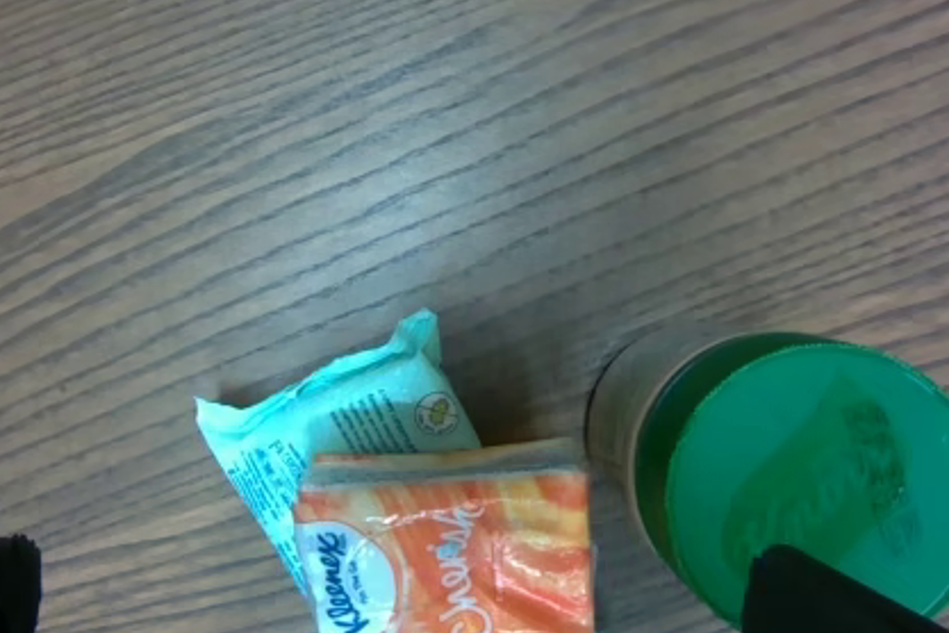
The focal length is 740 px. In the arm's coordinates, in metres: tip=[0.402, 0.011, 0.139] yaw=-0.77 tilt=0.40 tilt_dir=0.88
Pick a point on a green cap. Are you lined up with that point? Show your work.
Green cap: pixel (824, 458)
Going straight down, the gripper lands at: (412, 424)
Gap right in the picture ≈ 0.085 m
Gap up in the picture ≈ 0.003 m
Picture right, in the arm's axes = (cos(yaw), sin(yaw)) = (cos(-0.77), sin(-0.77)) = (0.718, -0.696)
Picture up, in the arm's axes = (-sin(yaw), cos(yaw)) = (0.696, 0.718)
Move = gap right * picture right + gap up * picture up = 0.085 * (0.718, -0.696) + 0.003 * (0.696, 0.718) = (0.063, -0.057) m
New position = tip + move = (0.402, 0.011) + (0.063, -0.057) = (0.465, -0.046) m
Length of the move = sqrt(0.063^2 + (-0.057)^2) = 0.085 m
Lined up (within 0.02 m)? 0.085 >= 0.02, so no
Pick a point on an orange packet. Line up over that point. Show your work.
Orange packet: pixel (440, 536)
Going straight down, the gripper lands at: (412, 424)
Gap right in the picture ≈ 0.007 m
Gap up in the picture ≈ -0.021 m
Picture right, in the arm's axes = (cos(yaw), sin(yaw)) = (cos(-0.77), sin(-0.77)) = (0.718, -0.696)
Picture up, in the arm's axes = (-sin(yaw), cos(yaw)) = (0.696, 0.718)
Move = gap right * picture right + gap up * picture up = 0.007 * (0.718, -0.696) + (-0.021) * (0.696, 0.718) = (-0.010, -0.020) m
New position = tip + move = (0.402, 0.011) + (-0.010, -0.020) = (0.392, -0.009) m
Length of the move = sqrt((-0.010)^2 + (-0.020)^2) = 0.022 m
Lined up before moving (within 0.02 m)? 0.022 >= 0.02, so no
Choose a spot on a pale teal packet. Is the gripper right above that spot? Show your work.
Pale teal packet: pixel (374, 406)
Going straight down, the gripper lands at: (412, 424)
Gap right in the picture ≈ -0.011 m
Gap up in the picture ≈ 0.004 m
Picture right, in the arm's axes = (cos(yaw), sin(yaw)) = (cos(-0.77), sin(-0.77)) = (0.718, -0.696)
Picture up, in the arm's axes = (-sin(yaw), cos(yaw)) = (0.696, 0.718)
Move = gap right * picture right + gap up * picture up = -0.011 * (0.718, -0.696) + 0.004 * (0.696, 0.718) = (-0.005, 0.011) m
New position = tip + move = (0.402, 0.011) + (-0.005, 0.011) = (0.397, 0.022) m
Length of the move = sqrt((-0.005)^2 + 0.011^2) = 0.012 m
Lined up (within 0.02 m)? 0.012 < 0.02, so yes
